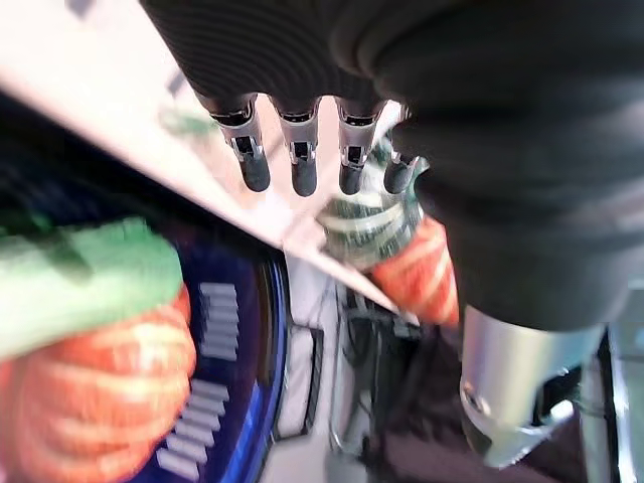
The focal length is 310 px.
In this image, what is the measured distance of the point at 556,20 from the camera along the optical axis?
37mm

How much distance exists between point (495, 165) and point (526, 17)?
1.8cm

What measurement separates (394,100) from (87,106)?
18.9 cm

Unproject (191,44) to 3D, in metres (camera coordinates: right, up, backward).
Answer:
(-0.030, 0.048, -0.070)

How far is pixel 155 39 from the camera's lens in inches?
9.41

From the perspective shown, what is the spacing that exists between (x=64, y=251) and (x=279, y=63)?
0.25 metres

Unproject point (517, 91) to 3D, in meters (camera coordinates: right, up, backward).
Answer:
(0.025, 0.023, -0.043)

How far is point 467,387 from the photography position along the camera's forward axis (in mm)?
74

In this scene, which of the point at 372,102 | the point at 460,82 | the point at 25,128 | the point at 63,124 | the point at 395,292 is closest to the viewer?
the point at 460,82

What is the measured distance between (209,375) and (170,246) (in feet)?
0.62

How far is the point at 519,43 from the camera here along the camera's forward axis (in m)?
0.04

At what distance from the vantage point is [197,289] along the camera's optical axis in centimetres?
42.1

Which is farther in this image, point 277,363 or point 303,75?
point 277,363

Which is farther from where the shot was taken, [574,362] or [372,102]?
[372,102]

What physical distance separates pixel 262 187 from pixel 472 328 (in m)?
0.13

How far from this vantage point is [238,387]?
1.236 feet

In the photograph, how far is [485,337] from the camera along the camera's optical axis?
6.4 centimetres

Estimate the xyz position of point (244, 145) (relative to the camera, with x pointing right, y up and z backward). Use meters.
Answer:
(-0.037, 0.049, -0.136)

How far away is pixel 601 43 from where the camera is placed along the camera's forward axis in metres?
0.04

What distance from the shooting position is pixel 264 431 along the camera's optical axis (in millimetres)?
353

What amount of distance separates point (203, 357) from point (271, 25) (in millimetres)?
418

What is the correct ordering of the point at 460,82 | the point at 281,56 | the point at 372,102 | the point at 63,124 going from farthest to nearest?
the point at 63,124, the point at 372,102, the point at 281,56, the point at 460,82

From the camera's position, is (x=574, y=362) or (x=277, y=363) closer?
(x=574, y=362)
